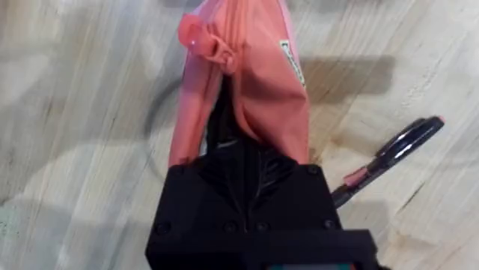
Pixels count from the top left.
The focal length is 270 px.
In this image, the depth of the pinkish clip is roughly 170 millimetres.
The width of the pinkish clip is 17 millimetres.
